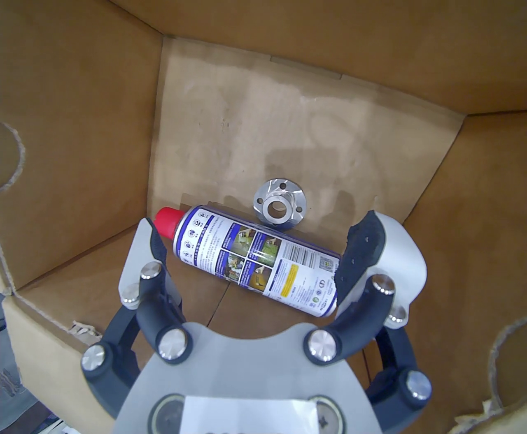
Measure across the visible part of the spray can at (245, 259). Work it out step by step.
Actual size ≈ 5.9 cm
Endpoints: (237, 283), (259, 224)
Size in pixels = √((259 - 237)² + (283 - 224)²) = 63 px
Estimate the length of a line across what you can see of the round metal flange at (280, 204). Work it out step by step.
Actual size ≈ 5.5 cm
Endpoints: (262, 185), (298, 222)
Size in pixels = √((298 - 262)² + (222 - 185)²) = 52 px
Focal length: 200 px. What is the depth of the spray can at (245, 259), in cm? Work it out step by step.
Distance from the camera = focal length · actual size / size in pixels = 200 · 5.9 / 63 = 18.7 cm
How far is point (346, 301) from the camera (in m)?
0.083
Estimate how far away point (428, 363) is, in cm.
10.9
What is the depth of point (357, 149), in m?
0.180
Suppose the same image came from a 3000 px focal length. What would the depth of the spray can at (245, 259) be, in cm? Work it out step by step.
Distance from the camera = focal length · actual size / size in pixels = 3000 · 5.9 / 63 = 281.0 cm
